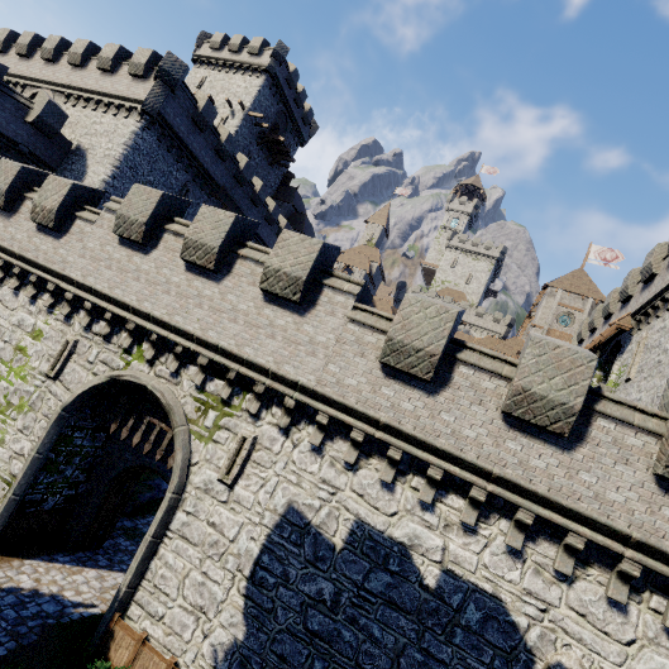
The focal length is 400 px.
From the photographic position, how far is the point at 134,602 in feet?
34.0

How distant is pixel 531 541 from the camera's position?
340 inches

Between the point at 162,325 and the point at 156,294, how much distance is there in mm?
1096

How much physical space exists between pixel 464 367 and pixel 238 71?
45.2 m

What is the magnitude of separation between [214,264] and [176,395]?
4.01m

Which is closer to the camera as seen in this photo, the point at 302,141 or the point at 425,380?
the point at 425,380

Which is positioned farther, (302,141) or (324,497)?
(302,141)

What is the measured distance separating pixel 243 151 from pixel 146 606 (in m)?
41.1

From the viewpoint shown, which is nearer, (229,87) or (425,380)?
(425,380)

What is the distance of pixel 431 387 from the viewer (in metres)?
9.67

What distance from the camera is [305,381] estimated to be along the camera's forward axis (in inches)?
413

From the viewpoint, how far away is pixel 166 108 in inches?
1024

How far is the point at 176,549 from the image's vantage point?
34.5ft

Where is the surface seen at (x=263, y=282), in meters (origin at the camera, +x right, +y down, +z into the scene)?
(-1.98, -1.43, 11.33)

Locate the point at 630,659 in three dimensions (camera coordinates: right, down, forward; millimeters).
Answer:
(5705, 6279, 7678)

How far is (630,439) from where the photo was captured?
8353 mm

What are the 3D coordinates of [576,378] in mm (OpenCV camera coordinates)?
(5057, 941, 8481)

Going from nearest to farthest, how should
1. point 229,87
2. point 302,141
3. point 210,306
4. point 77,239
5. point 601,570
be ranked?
point 601,570 < point 210,306 < point 77,239 < point 229,87 < point 302,141

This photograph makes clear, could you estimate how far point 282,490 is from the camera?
407 inches

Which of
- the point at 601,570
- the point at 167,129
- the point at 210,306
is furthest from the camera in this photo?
the point at 167,129

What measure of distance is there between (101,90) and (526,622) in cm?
3443

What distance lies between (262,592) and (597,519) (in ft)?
25.1

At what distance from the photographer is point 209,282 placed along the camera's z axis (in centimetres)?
1222
